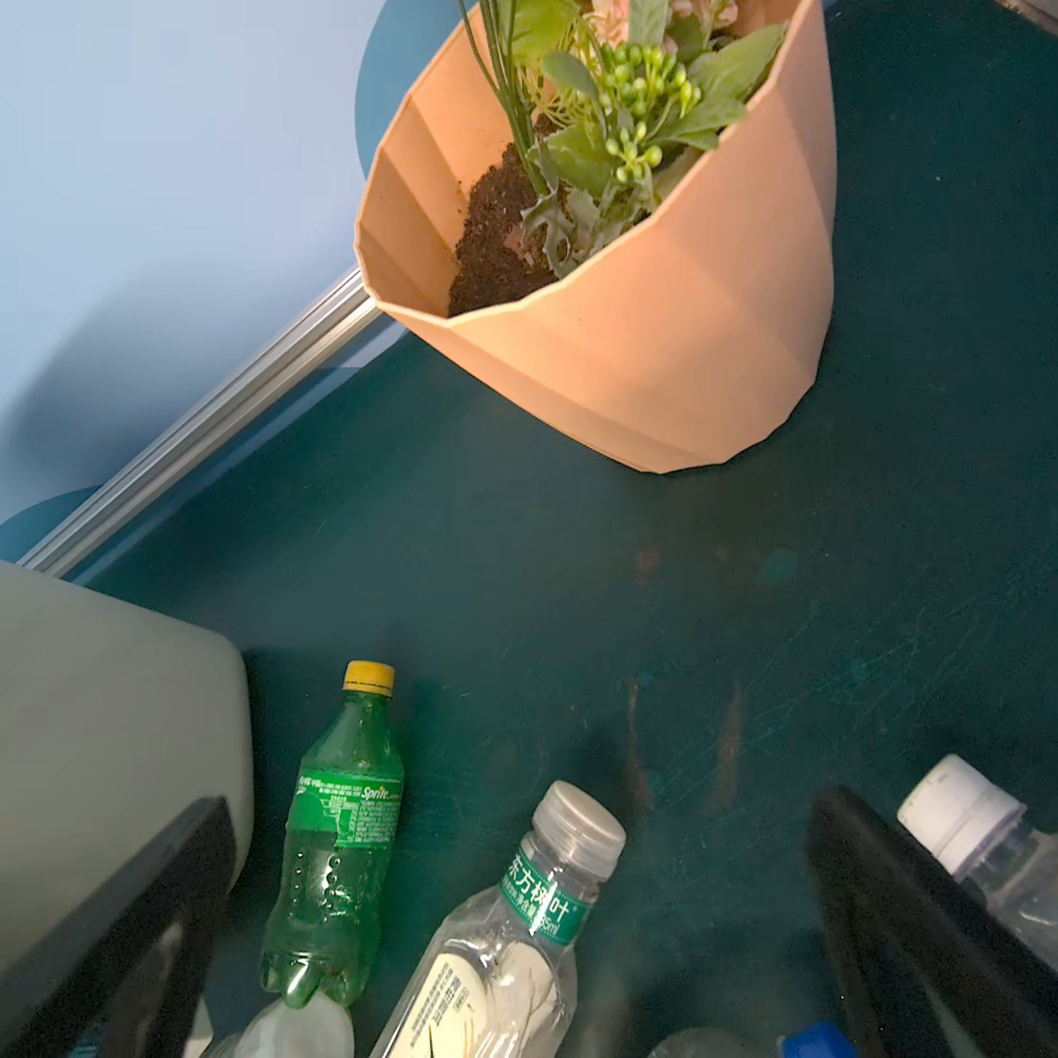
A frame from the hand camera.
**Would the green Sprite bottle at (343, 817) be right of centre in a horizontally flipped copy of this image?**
yes

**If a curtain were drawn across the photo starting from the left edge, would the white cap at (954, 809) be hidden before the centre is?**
no

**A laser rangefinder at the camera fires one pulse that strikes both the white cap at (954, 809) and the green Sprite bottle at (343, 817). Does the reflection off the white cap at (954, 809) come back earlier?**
yes

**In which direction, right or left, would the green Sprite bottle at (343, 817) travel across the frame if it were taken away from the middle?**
left

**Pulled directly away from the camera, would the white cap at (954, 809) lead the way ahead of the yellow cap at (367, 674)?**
no

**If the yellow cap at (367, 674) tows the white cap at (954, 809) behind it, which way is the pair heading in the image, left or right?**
left

